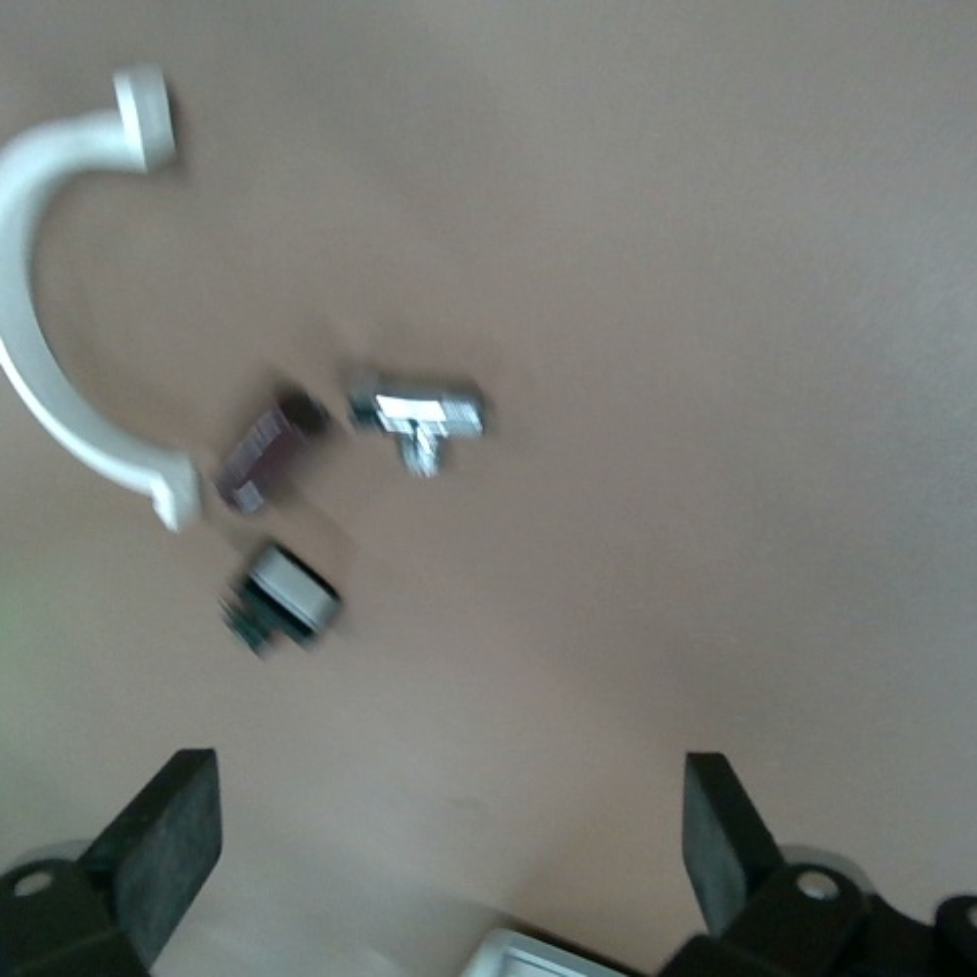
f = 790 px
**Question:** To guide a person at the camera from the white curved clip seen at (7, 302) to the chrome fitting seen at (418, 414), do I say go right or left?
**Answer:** Right

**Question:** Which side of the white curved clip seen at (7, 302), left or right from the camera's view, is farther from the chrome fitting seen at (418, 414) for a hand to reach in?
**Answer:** Left

